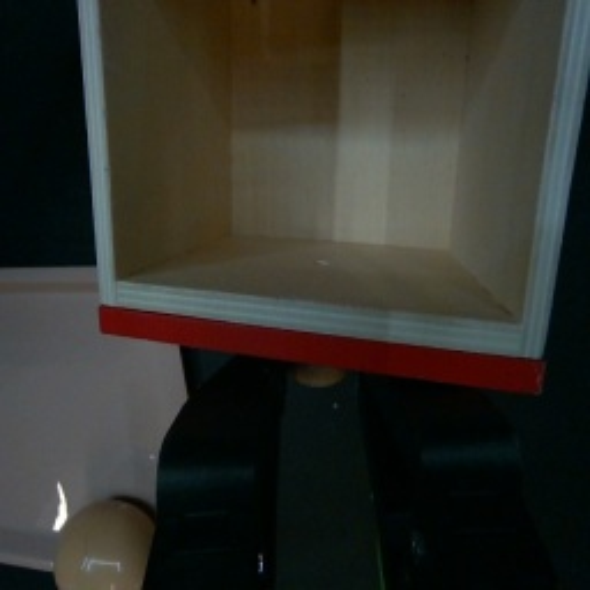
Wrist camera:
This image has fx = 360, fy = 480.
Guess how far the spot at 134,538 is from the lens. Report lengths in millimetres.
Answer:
I'd estimate 175 millimetres.
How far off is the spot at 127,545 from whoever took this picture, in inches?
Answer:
About 6.8 inches.
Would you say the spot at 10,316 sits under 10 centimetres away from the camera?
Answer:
No.
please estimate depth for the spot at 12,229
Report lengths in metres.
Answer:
Roughly 0.189 metres.
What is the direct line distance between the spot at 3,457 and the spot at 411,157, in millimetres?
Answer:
264 millimetres or so.
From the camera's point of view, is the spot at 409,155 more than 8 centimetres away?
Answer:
Yes.
